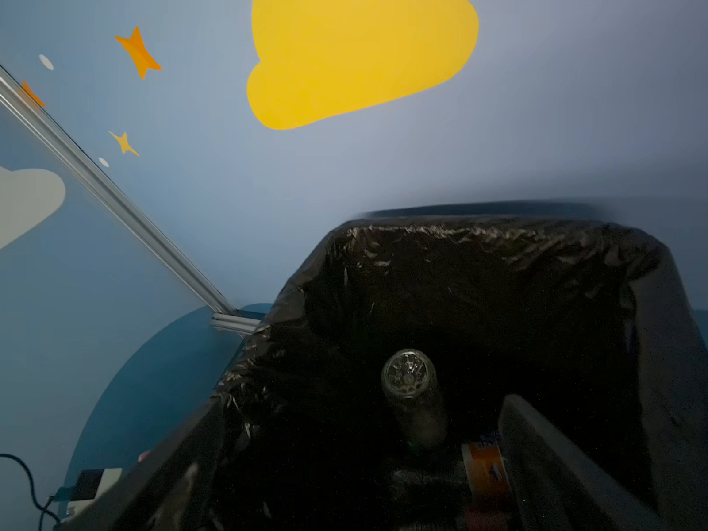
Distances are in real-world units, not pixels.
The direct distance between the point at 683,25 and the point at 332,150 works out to 11 inches.
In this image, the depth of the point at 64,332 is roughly 23 inches.
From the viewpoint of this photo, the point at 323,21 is 10 inches away.
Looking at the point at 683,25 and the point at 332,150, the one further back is the point at 332,150.
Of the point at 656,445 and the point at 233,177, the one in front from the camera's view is the point at 656,445.
